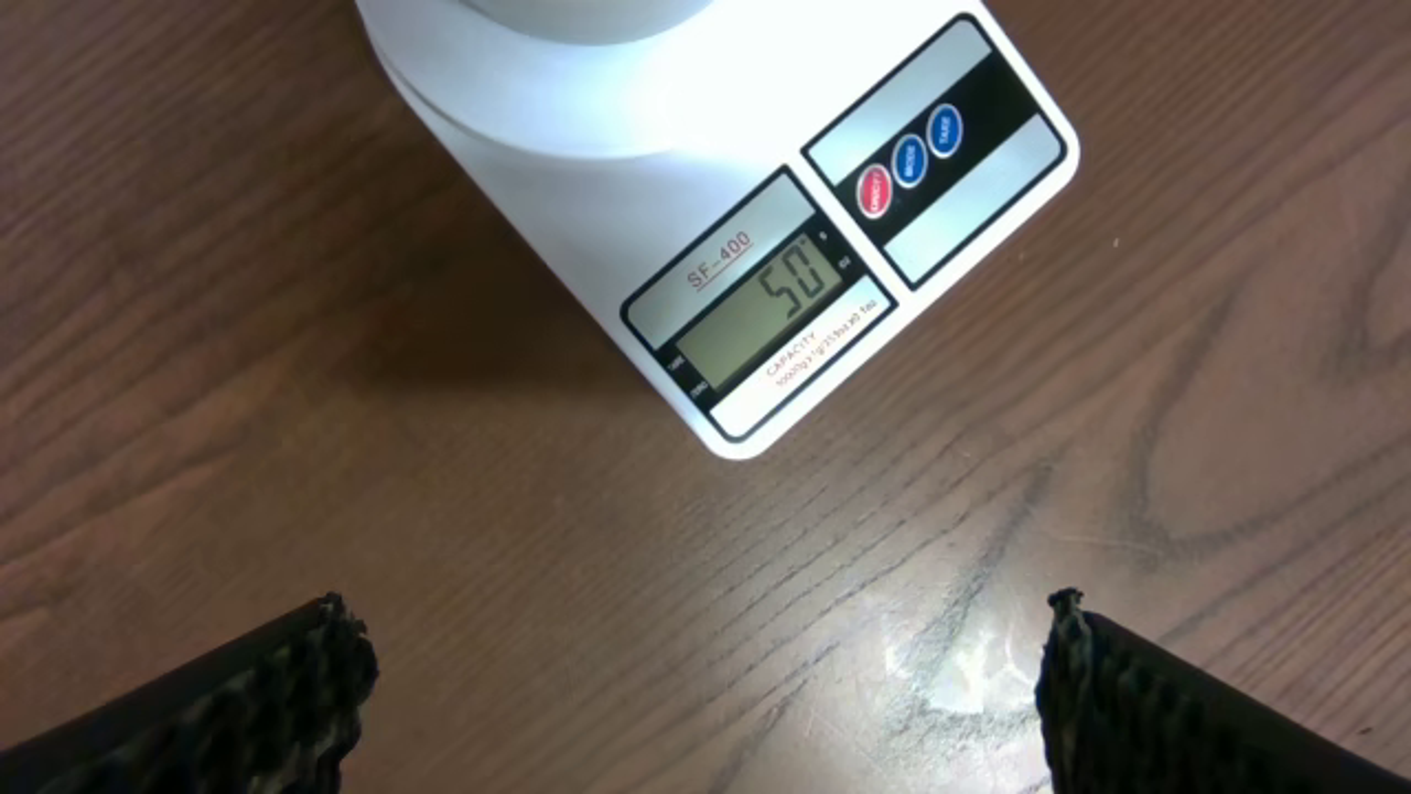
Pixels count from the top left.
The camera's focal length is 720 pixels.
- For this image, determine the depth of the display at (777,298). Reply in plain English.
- It's 218 millimetres away.
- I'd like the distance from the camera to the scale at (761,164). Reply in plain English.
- It's 214 millimetres away.
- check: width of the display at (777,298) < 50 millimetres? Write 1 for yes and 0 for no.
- 1
